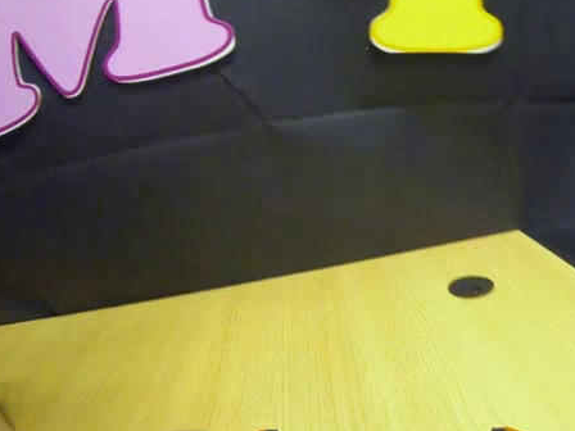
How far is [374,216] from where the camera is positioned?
0.534 m

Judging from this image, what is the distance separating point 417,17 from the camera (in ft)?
1.377

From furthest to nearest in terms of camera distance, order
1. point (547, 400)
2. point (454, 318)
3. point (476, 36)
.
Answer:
point (476, 36)
point (454, 318)
point (547, 400)

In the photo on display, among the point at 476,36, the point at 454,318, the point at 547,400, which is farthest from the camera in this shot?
the point at 476,36

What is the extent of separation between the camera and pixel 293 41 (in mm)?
434

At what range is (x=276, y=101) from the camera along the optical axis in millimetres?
465

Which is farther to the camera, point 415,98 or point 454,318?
point 415,98

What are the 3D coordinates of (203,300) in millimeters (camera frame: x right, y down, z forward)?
(-120, 131, 558)

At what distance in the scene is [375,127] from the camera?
48.0 centimetres

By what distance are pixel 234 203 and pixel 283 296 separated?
0.488 feet

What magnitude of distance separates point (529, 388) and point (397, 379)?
0.369ft

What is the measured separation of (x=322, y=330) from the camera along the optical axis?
0.420 meters

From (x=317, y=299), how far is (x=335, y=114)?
25.2cm

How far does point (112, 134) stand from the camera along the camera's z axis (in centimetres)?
46.9

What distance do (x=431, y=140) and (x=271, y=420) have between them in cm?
40.3

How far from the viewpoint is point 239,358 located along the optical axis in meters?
0.401

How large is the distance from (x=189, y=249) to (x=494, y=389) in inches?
16.72

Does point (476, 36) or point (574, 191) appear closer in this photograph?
point (476, 36)

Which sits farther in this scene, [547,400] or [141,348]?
[141,348]

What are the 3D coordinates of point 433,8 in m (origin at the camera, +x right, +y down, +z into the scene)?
(0.157, -0.287, 0.414)

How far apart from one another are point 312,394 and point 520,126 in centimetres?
45.1

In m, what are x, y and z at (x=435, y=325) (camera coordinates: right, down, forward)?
(0.146, 0.123, 0.376)

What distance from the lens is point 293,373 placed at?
0.357 meters
